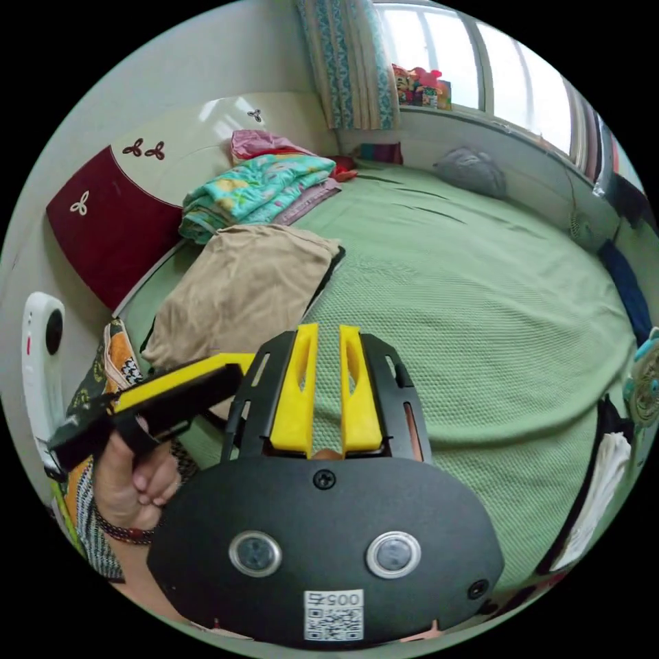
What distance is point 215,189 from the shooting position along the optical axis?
392mm

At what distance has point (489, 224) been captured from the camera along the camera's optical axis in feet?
1.599

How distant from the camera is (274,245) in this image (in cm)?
30.9

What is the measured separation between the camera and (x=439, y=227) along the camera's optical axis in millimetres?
466

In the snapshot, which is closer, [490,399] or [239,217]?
[490,399]

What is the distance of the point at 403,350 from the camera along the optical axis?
27.3cm

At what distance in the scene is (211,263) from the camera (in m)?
0.294

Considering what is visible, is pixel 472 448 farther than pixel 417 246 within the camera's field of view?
No

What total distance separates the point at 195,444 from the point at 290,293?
309 millimetres

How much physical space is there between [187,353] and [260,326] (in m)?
0.127

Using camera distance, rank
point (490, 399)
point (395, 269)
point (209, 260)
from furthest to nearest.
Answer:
point (395, 269) > point (209, 260) > point (490, 399)

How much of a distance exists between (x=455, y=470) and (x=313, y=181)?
2.796 feet

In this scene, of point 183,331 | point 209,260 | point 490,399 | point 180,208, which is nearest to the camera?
point 490,399

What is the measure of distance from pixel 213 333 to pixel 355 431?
27.2 cm

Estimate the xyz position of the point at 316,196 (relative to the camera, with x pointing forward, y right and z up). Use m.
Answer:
(0.612, -0.058, 0.511)

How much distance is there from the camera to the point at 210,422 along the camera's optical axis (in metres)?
0.260

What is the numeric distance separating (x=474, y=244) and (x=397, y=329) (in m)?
0.400

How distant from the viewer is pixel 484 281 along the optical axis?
33.0cm

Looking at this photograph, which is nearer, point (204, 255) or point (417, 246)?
point (204, 255)

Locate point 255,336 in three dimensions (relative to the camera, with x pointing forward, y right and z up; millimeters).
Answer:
(259, -108, -5)

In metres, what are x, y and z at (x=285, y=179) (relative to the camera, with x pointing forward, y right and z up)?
(0.470, -0.143, 0.473)

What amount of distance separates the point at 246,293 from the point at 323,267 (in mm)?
130

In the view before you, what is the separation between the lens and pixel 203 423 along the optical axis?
263mm
